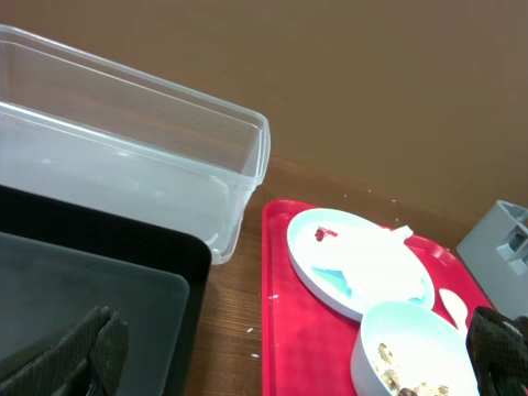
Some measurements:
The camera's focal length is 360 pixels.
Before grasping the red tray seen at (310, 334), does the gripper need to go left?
No

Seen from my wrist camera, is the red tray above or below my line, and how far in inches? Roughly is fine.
Down: 7 inches

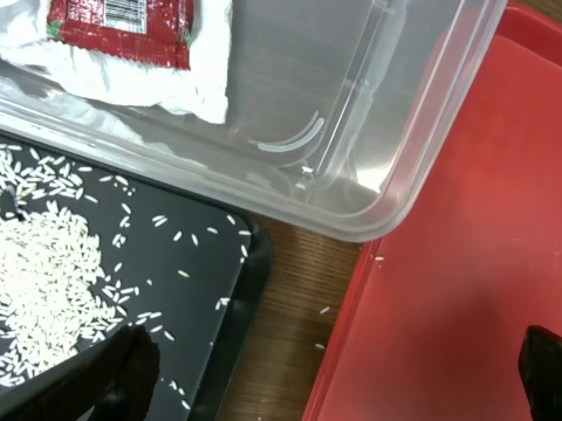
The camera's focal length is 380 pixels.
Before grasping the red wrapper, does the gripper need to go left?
Yes

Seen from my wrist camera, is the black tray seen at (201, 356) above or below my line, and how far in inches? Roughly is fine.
Down: 4 inches

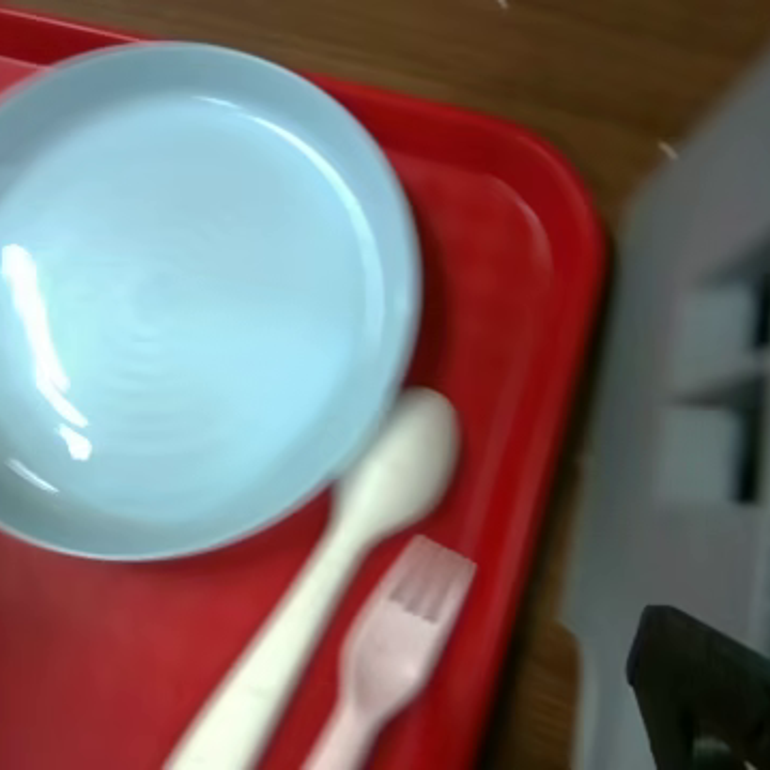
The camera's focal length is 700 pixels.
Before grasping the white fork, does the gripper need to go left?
No

